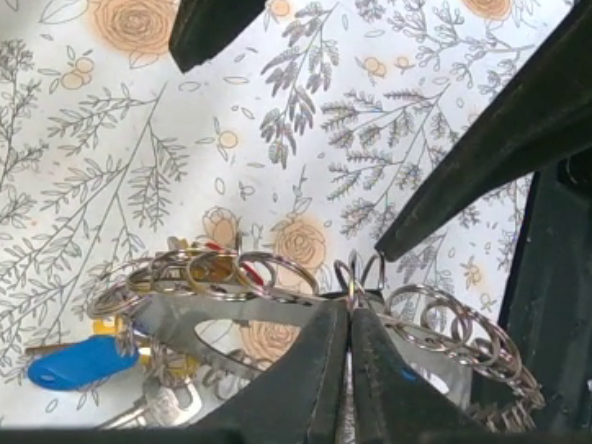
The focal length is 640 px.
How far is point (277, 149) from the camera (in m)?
0.328
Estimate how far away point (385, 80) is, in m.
0.365
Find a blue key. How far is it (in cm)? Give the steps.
Position in the image: (94, 359)
Endpoints: (75, 345), (90, 383)
Apparent size = √((90 − 75)² + (383 − 345)²) = 41 px
True size ≈ 1.7 cm
Depth = focal length × true size / apparent size = 640 × 1.7 / 41 = 26.5 cm
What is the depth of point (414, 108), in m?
0.367
